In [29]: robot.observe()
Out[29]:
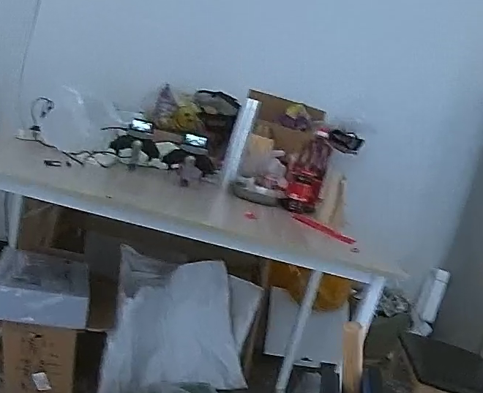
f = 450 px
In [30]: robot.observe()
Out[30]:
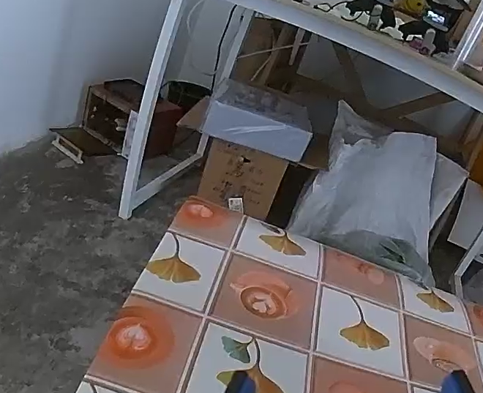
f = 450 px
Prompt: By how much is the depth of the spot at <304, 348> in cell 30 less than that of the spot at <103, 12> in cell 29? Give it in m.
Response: 1.72m

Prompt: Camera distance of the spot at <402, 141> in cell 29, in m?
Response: 2.19m

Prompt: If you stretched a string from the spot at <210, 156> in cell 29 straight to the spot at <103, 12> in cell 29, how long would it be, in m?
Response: 1.24m

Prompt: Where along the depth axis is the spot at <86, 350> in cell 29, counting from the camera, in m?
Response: 1.36m

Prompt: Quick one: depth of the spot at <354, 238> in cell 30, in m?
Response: 1.26m

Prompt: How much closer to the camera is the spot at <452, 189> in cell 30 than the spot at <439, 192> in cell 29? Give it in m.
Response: 0.77m

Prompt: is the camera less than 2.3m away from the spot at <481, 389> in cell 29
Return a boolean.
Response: true

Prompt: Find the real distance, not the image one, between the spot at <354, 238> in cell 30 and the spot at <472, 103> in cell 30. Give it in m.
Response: 0.54m

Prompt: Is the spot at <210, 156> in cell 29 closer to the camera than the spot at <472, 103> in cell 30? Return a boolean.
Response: false

